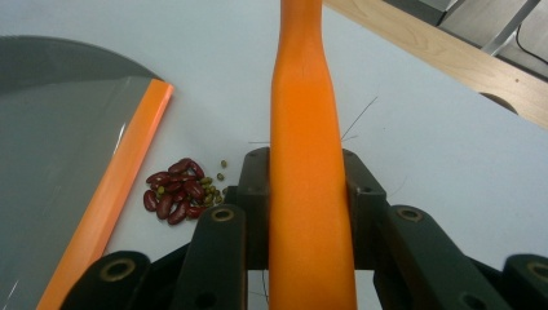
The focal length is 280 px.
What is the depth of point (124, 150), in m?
0.19
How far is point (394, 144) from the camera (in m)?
0.21
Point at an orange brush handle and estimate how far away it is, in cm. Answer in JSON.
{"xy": [310, 268], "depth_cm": 7.1}
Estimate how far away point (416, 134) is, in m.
0.22
